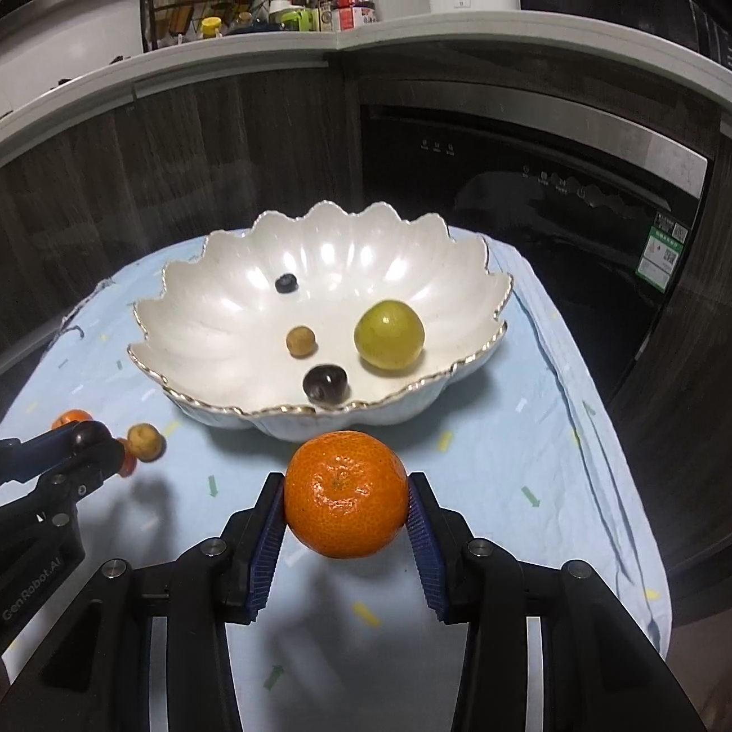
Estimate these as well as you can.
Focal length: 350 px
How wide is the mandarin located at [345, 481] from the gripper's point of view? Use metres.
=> 0.039 m
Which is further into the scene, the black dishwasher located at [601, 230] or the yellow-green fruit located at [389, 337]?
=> The black dishwasher
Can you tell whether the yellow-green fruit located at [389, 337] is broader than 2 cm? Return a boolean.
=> True
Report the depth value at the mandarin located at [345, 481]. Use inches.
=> 4.0 in
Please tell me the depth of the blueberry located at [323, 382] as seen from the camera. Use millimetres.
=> 220 mm
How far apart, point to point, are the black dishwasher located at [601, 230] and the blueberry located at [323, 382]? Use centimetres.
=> 37.8 cm
